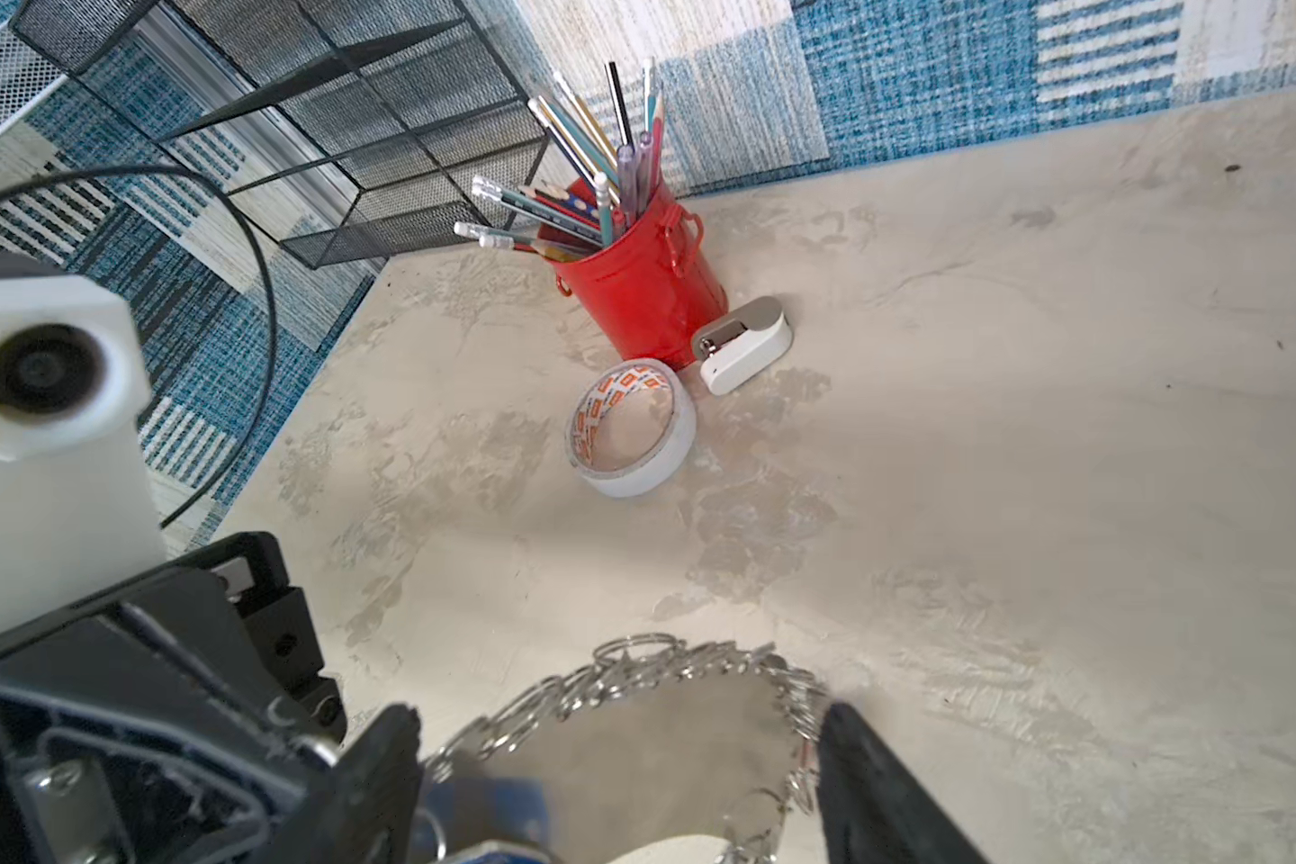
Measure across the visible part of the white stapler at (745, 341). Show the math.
Real span ≈ 6.2 cm
Edge pixels: (700, 368), (786, 318)
Apparent span = √((786 − 700)² + (368 − 318)²) = 99 px
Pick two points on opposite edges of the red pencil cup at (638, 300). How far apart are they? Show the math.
Real span ≈ 8.4 cm
Edge pixels: (599, 327), (704, 256)
Apparent span = √((704 − 599)² + (327 − 256)²) = 127 px
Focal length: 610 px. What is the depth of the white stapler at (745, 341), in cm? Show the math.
Distance = focal length × real span ÷ apparent span = 610 × 6.2 ÷ 99 = 38.2 cm
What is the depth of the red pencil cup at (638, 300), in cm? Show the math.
Distance = focal length × real span ÷ apparent span = 610 × 8.4 ÷ 127 = 40.3 cm
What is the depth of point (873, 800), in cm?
7.6
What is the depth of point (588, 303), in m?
0.418
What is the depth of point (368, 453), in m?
0.599
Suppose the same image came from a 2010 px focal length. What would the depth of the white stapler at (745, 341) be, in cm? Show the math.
Distance = focal length × real span ÷ apparent span = 2010 × 6.2 ÷ 99 = 125.9 cm
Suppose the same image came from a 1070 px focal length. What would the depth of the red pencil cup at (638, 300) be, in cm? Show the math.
Distance = focal length × real span ÷ apparent span = 1070 × 8.4 ÷ 127 = 70.8 cm
